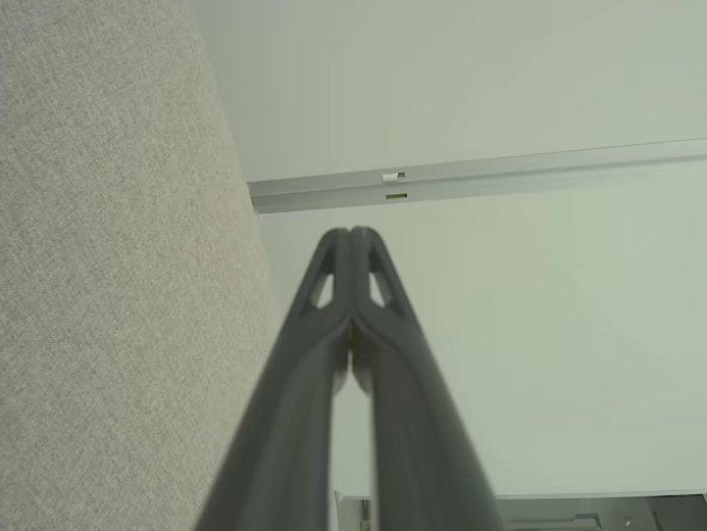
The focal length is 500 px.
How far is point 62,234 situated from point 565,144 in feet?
2.116

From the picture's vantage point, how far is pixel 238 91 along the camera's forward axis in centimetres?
64.1

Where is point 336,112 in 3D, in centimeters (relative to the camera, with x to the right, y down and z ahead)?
(-2.2, -20.6, 65.5)

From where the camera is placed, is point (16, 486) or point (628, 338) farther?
point (628, 338)

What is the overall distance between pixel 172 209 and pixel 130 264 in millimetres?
57

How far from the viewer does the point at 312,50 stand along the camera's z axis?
60.2cm

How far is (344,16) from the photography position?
57.2 centimetres

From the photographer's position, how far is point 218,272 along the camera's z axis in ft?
1.138

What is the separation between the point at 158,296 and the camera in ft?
0.861

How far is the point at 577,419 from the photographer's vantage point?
3.532 feet

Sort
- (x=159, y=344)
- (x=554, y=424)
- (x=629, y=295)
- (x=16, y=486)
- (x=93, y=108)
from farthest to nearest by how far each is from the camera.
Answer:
(x=554, y=424) → (x=629, y=295) → (x=159, y=344) → (x=93, y=108) → (x=16, y=486)

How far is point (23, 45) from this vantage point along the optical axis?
0.570 feet

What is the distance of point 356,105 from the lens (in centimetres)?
64.7

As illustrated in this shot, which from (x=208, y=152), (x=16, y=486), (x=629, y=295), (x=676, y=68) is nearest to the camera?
(x=16, y=486)

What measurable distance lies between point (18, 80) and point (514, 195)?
674mm

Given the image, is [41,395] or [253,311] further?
[253,311]

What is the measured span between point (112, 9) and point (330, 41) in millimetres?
401

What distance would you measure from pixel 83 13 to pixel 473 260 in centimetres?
69.8

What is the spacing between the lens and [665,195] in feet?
2.383

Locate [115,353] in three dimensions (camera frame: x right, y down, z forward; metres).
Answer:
(-0.107, 0.040, 0.224)

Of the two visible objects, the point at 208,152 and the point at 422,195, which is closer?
the point at 208,152

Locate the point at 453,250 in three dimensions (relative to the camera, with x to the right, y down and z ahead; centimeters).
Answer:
(16.2, -2.5, 80.8)

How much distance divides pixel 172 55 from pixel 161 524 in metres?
0.268
